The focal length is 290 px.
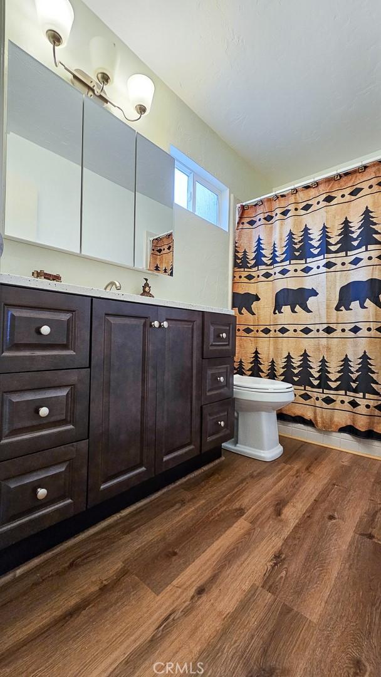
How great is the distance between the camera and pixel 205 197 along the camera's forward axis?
2.27 m

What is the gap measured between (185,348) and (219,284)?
3.54 ft

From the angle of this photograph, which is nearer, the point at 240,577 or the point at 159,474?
the point at 240,577

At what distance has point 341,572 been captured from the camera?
0.93m

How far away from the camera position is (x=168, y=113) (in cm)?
183

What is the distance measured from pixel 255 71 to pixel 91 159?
1.13 m

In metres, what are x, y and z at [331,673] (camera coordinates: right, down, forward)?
(0.31, 0.74, 0.64)

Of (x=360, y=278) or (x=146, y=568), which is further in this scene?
(x=360, y=278)

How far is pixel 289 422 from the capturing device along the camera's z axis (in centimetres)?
220

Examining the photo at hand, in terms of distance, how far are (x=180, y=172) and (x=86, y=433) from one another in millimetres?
1865

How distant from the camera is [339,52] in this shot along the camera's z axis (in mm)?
1571

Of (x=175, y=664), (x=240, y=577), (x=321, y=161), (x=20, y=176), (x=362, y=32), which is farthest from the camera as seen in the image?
(x=321, y=161)

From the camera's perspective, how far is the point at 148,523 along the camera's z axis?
1144mm

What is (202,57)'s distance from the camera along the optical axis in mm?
1625

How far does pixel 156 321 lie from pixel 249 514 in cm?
89

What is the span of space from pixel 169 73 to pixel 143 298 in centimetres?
151

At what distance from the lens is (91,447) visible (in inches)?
39.7

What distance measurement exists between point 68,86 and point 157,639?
2.04m

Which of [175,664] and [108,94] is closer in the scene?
[175,664]

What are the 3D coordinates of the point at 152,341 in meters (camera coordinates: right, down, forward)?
(-0.16, 0.01, 1.21)

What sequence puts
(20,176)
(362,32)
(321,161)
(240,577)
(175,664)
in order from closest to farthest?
(175,664)
(240,577)
(20,176)
(362,32)
(321,161)

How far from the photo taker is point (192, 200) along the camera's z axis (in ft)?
6.92

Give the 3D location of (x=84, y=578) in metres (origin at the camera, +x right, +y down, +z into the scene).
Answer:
(-0.32, 0.73, 0.88)
